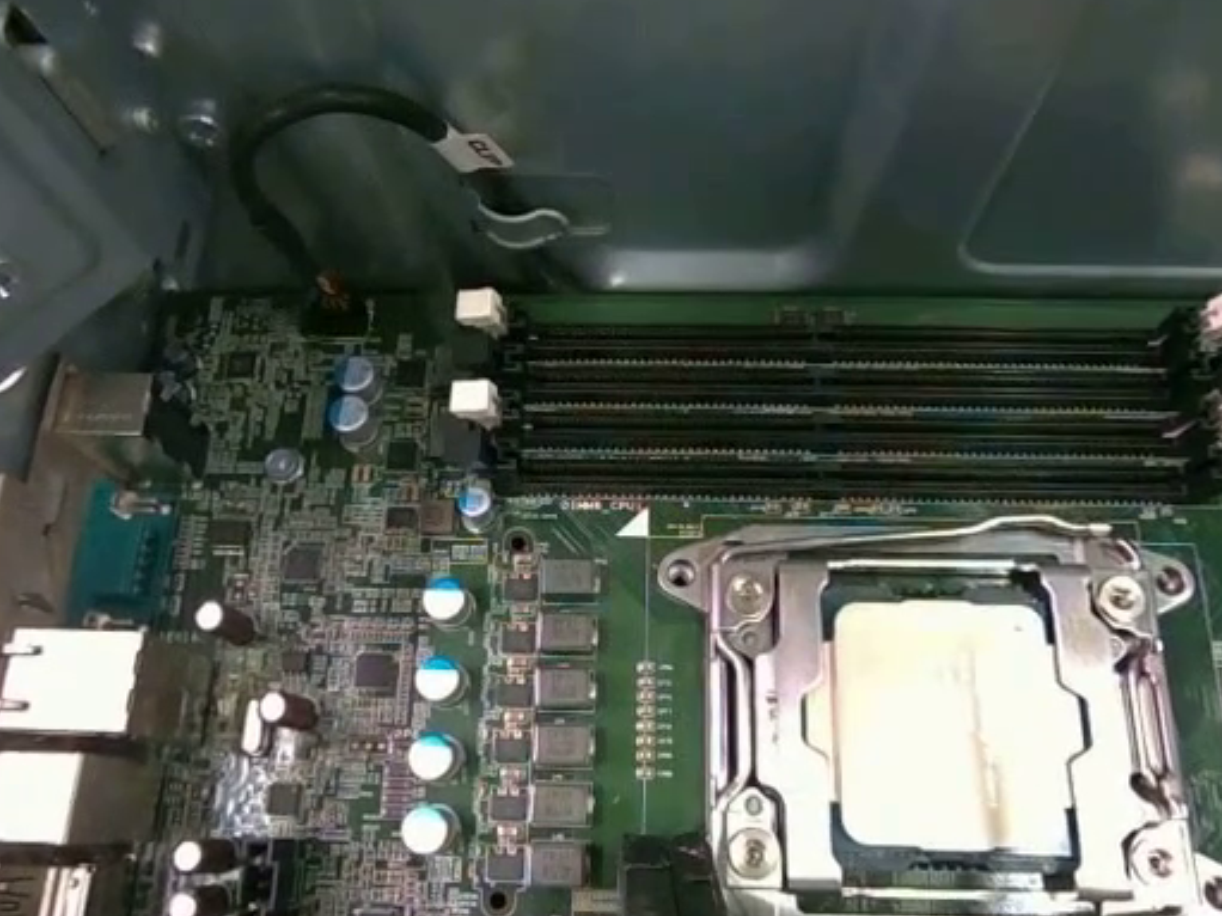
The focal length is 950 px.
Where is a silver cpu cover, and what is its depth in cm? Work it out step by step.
Pixel: (943, 761)
Edges: (710, 746), (1173, 729)
Size in the image = sqrt((1173 - 710)^2 + (746 - 729)^2) = 463 px
Actual size: about 8.3 cm
Depth = focal length * actual size / size in the image = 950 * 8.3 / 463 = 17.0 cm
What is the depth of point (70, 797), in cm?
14.8
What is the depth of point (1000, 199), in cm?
17.6
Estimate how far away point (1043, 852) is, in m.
0.16
